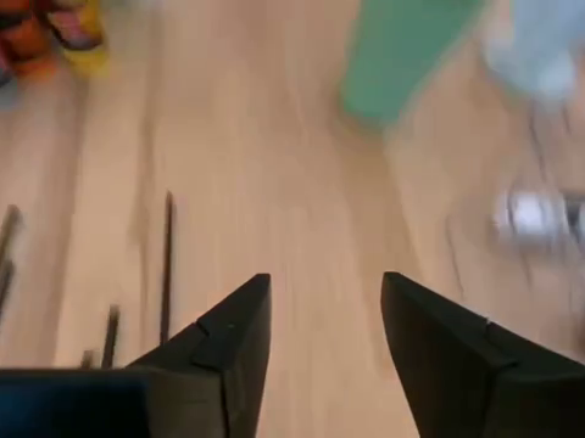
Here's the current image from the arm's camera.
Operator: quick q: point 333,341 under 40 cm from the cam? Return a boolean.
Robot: True
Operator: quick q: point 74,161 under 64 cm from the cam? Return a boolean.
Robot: True
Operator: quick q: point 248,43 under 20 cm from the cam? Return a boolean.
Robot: False
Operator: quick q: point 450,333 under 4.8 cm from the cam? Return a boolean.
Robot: False
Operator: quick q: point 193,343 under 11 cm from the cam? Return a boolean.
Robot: True
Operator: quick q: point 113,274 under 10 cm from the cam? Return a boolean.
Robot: False
